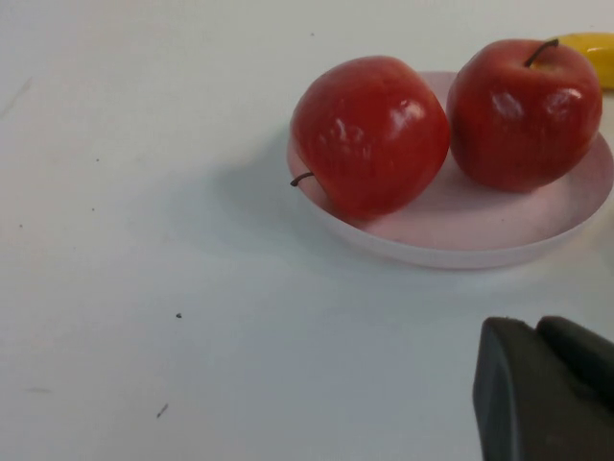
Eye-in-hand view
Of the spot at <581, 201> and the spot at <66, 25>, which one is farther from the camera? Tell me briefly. The spot at <66, 25> is further away.
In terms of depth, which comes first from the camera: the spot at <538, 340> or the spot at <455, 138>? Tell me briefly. That's the spot at <538, 340>.
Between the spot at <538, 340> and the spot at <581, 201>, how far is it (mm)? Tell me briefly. Roughly 251 mm.
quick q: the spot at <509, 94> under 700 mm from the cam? Yes
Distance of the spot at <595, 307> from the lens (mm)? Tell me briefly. Roughly 272 mm.
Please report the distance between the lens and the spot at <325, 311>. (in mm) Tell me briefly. That's 282 mm.
